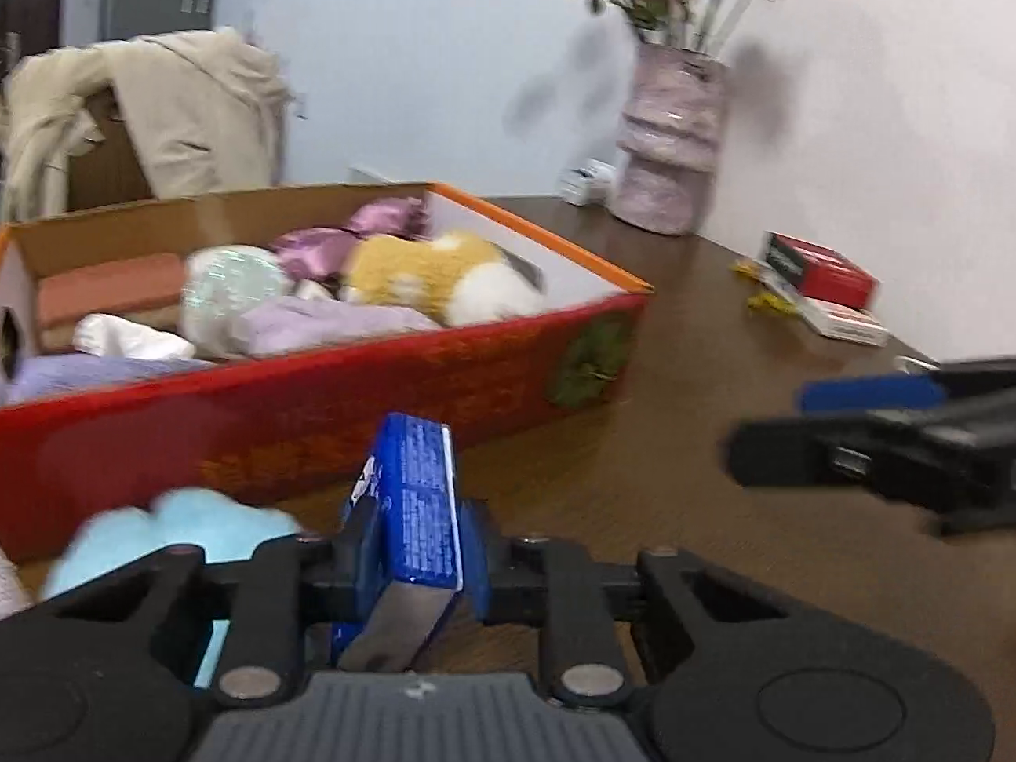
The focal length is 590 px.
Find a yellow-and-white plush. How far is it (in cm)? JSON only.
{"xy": [454, 277], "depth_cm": 35.5}
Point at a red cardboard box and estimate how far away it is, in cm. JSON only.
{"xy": [284, 426], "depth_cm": 21.4}
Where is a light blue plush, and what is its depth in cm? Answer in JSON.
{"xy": [205, 518], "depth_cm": 17.8}
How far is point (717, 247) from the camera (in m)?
0.70
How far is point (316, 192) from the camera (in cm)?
41.8
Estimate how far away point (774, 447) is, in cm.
12.5
